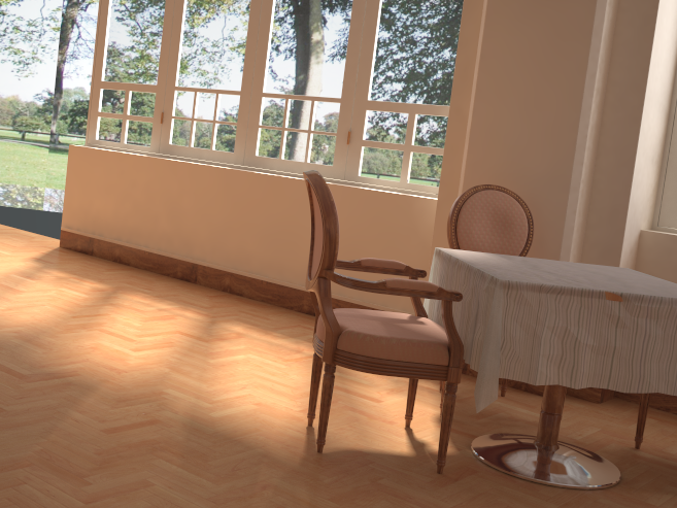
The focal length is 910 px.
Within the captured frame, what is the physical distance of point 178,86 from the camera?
6.38m

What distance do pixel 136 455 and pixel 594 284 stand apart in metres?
1.54

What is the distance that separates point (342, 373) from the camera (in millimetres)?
4199

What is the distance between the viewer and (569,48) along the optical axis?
13.7ft

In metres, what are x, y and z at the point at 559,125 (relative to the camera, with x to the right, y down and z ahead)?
(0.99, -0.58, 4.20)

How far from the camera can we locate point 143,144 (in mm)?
6608

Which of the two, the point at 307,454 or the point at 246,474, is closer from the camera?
the point at 246,474

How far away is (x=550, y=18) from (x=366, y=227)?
1.61 m

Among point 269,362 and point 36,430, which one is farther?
point 269,362

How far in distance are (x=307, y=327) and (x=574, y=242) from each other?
161cm

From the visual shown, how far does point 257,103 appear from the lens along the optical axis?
593 centimetres

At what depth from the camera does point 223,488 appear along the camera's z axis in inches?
105

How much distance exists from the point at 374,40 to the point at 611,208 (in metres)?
1.86

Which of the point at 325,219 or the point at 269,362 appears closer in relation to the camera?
the point at 325,219

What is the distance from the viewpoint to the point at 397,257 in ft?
16.9

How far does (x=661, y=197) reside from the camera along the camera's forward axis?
444cm

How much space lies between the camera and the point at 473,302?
3041mm

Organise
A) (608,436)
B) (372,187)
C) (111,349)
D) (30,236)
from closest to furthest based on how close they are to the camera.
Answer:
(608,436) → (111,349) → (372,187) → (30,236)

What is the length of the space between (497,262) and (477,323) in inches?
15.6

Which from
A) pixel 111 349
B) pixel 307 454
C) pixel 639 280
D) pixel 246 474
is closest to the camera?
pixel 246 474

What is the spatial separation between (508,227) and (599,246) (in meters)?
0.46

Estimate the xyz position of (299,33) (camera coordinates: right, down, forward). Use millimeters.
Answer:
(-247, -1393, 5723)

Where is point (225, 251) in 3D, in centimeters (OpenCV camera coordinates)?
(-74, -1, 592)
